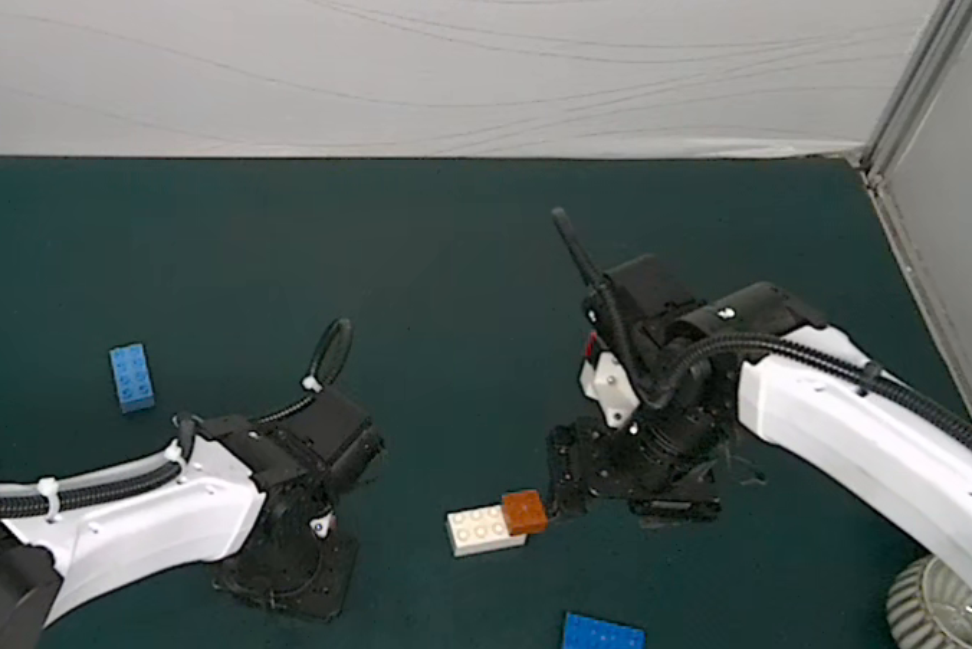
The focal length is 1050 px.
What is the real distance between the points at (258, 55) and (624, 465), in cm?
62.6
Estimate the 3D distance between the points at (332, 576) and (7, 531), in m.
0.359
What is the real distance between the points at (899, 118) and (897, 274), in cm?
18.7
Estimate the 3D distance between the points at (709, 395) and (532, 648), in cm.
35.6
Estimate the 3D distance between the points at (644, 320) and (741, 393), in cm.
10.2
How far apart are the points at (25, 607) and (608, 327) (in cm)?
43.1
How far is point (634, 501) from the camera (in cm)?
75.2
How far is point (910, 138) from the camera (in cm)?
122.4
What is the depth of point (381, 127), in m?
1.216
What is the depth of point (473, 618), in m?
0.899
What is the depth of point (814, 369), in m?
0.575
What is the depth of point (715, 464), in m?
0.701
